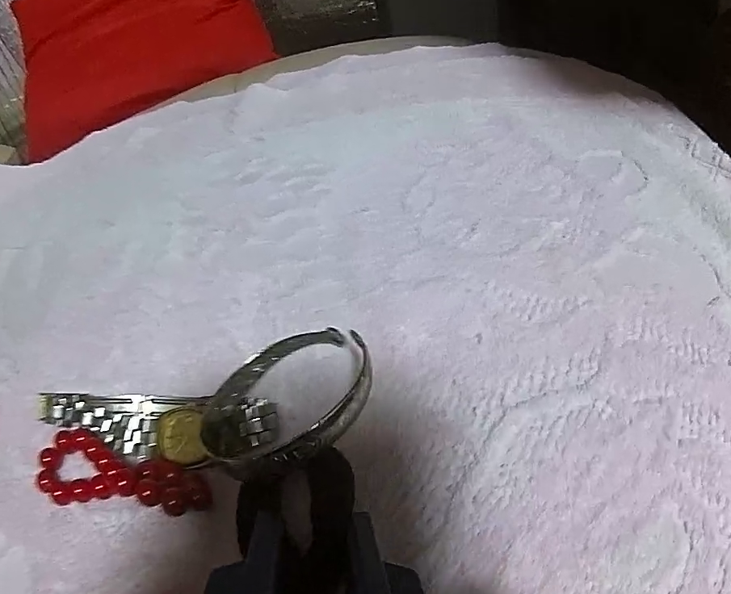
Operator: how far away is point [692, 410] from the camera in this shot
Robot: Around 132 millimetres.
Operator: In this image, which is closer: point [397, 240] or point [238, 207]?
Robot: Pretty sure it's point [397, 240].
Operator: I'd like to know which is nearer the camera: point [556, 136] or point [254, 579].
Robot: It's point [254, 579].
Operator: Which is the closer of the two, point [467, 159] or point [544, 561]?
Robot: Point [544, 561] is nearer the lens.
